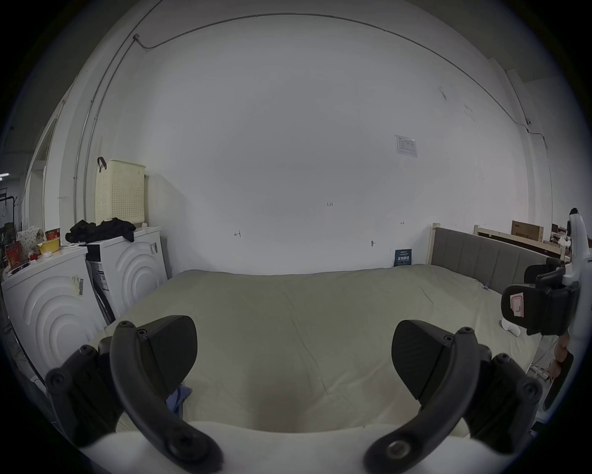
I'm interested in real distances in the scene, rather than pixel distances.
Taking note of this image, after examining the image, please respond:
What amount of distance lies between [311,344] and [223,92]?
5.506 ft

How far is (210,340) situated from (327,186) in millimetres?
1096

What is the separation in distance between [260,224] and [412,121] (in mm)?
1546

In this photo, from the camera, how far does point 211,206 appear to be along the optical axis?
1138 mm

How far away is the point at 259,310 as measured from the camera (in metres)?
0.708

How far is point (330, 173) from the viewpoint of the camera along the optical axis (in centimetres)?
113.8

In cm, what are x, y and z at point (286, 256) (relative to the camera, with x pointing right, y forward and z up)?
(-6.6, 121.3, -13.1)

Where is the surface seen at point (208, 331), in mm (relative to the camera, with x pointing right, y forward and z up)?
(-326, 538, -350)

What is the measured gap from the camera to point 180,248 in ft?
3.853

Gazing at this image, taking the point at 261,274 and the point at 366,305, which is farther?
the point at 261,274

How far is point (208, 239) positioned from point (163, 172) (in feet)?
2.224

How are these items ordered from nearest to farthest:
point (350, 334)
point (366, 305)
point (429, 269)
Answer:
point (350, 334), point (366, 305), point (429, 269)

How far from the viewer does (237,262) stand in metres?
1.206

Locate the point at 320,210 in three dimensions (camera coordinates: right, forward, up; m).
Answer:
(0.165, 1.176, 0.182)

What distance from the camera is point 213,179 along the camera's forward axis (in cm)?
110.6

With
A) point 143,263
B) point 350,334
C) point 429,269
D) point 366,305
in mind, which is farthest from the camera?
point 429,269

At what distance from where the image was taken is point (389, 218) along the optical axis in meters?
1.210

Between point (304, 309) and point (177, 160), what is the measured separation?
1347 millimetres

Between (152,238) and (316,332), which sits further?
(152,238)

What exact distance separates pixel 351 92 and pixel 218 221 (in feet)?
4.670

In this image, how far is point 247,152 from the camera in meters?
1.088

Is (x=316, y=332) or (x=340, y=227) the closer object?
(x=316, y=332)

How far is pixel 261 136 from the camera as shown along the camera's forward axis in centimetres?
107.2
